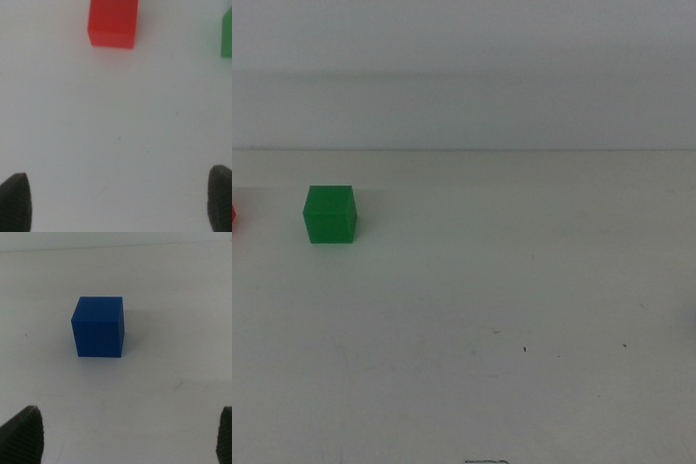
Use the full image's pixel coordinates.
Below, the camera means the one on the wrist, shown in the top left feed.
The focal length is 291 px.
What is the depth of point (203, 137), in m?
0.33
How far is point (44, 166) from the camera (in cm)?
33.3
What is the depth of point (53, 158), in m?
0.33
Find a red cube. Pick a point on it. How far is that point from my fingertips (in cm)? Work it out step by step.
Where the fingertips would meet: pixel (124, 187), depth ≈ 11.9 cm
Red cube: pixel (112, 24), depth ≈ 28.9 cm
Ahead = object depth - fingertip depth = 28.9 - 11.9 = 17.0 cm
Right of the fingertips ≈ -0.7 cm
Down from the fingertips ≈ -12.1 cm
Distance = √(ahead² + right² + down²) = √(17.0² + (-0.7)² + (-12.1)²) = 20.9 cm
